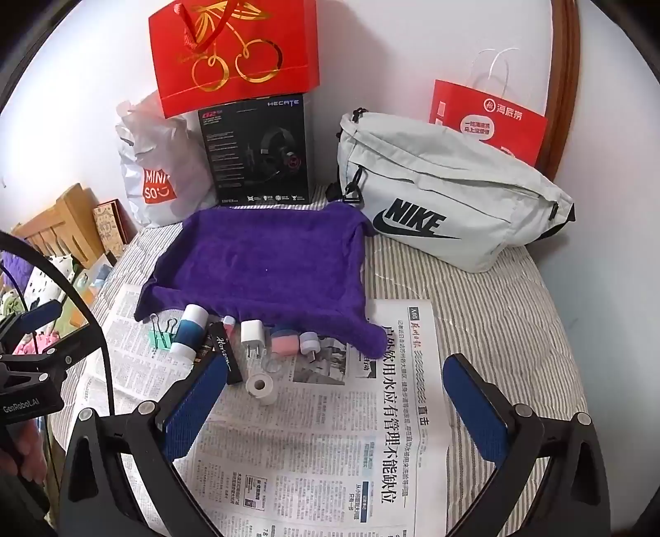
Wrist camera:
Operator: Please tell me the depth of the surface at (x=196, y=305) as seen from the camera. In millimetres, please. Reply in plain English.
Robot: Somewhere near 310 mm.
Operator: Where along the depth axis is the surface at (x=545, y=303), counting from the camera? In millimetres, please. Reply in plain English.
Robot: Depth: 341 mm.
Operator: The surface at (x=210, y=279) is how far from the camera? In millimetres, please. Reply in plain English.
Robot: Its depth is about 376 mm.
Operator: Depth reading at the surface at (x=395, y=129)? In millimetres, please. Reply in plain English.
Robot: I'd say 338 mm.
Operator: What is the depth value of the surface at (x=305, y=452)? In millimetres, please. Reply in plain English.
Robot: Its depth is about 217 mm.
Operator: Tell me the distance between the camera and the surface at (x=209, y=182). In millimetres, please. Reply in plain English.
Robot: That's 485 mm.
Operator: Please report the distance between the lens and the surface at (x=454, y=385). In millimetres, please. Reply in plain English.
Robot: About 94 mm from the camera.
